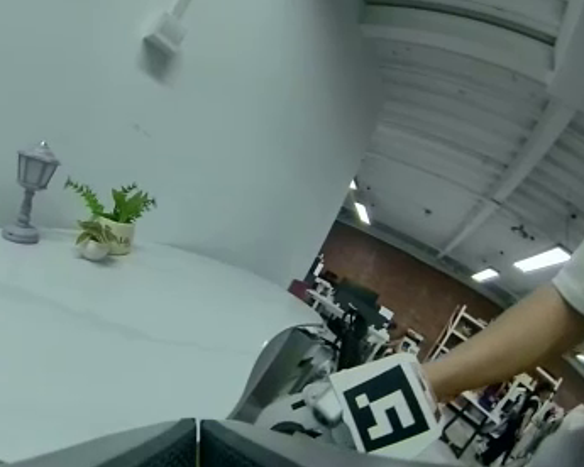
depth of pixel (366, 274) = 5.676m
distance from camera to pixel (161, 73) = 0.636m
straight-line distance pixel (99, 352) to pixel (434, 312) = 6.429m
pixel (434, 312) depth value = 5.485m
